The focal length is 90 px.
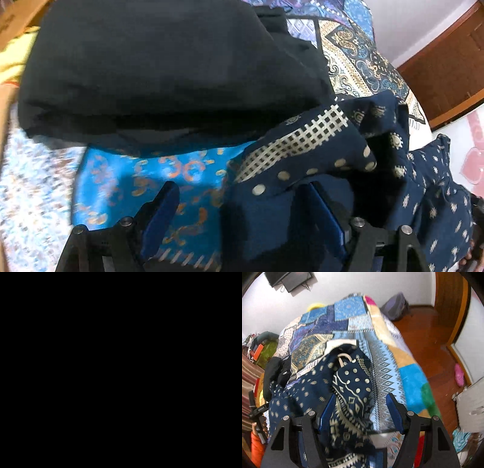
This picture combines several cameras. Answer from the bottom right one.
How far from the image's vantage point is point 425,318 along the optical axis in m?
1.012

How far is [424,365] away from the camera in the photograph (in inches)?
28.34

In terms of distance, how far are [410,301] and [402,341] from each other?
4.490ft

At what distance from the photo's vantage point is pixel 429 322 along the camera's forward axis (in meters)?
0.954

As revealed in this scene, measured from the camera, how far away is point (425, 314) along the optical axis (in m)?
1.061

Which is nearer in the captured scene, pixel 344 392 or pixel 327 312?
pixel 344 392

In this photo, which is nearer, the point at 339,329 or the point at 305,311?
the point at 339,329

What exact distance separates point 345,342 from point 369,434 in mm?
238

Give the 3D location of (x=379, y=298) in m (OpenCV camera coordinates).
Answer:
(0.291, -1.104, 1.068)

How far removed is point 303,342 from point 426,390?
456mm

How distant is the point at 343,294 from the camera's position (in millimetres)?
952

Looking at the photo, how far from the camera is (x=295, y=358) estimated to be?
0.305m

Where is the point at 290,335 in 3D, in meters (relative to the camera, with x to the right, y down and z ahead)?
(-0.487, -0.257, 0.481)

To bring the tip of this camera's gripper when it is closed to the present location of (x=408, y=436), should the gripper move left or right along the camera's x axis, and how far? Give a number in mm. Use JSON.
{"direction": "right", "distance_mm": 32}

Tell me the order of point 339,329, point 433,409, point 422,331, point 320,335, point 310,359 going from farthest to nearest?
point 422,331 → point 339,329 → point 320,335 → point 310,359 → point 433,409

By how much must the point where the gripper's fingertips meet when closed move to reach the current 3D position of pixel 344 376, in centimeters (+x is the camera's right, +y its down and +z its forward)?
(-3.0, -2.8, 4.0)

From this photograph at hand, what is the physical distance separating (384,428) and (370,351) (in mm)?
173

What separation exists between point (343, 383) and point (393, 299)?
1318 mm

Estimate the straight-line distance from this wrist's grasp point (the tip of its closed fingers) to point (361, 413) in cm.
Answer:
3.7

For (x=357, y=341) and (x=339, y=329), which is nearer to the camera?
(x=357, y=341)

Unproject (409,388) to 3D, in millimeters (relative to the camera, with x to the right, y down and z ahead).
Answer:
(101, 35, 169)

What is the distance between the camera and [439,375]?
2.045 ft

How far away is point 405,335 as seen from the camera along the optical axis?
946mm

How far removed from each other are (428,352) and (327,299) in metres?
1.432

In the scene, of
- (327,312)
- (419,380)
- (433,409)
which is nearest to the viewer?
(433,409)

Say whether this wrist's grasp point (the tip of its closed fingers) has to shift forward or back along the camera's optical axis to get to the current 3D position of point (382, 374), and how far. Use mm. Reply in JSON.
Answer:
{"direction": "forward", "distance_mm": 63}

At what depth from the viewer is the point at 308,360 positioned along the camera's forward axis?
26.0 cm
